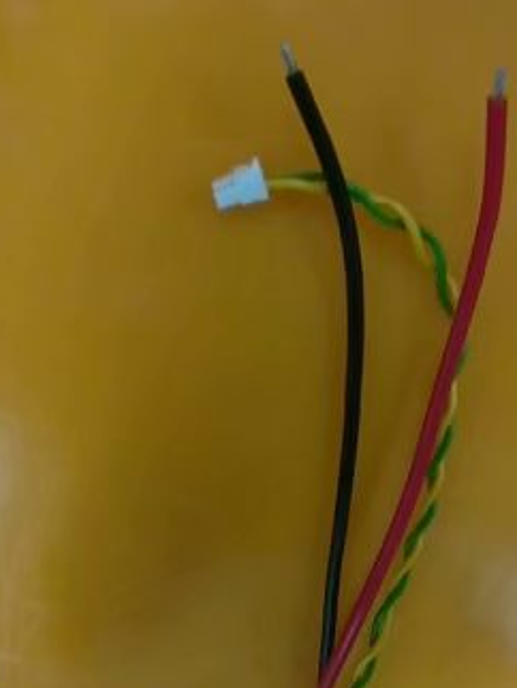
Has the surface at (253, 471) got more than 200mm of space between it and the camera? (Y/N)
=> N.
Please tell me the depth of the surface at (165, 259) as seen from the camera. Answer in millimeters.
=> Approximately 101mm.
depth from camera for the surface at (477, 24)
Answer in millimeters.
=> Approximately 95mm.
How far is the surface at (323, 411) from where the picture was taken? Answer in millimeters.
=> Approximately 107mm.
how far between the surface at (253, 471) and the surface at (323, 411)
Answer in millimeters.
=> Approximately 12mm.
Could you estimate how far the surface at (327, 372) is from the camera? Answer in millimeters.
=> Approximately 106mm.
